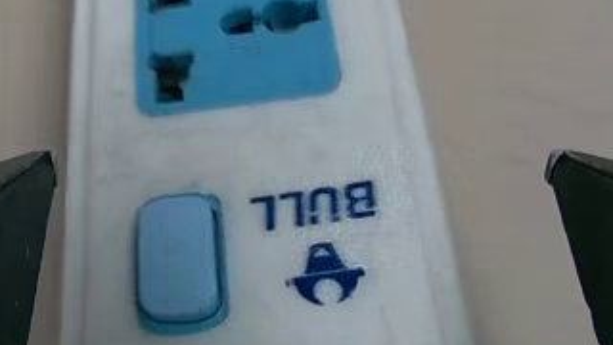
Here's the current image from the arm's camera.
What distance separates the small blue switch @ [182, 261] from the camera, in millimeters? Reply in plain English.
The camera sees the small blue switch @ [182, 261] at a depth of 113 millimeters.
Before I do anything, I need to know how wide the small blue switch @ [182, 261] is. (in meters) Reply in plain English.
Measured across, the small blue switch @ [182, 261] comes to 0.013 meters.
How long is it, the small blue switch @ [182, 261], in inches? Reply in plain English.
The actual length of the small blue switch @ [182, 261] is close to 0.8 inches.
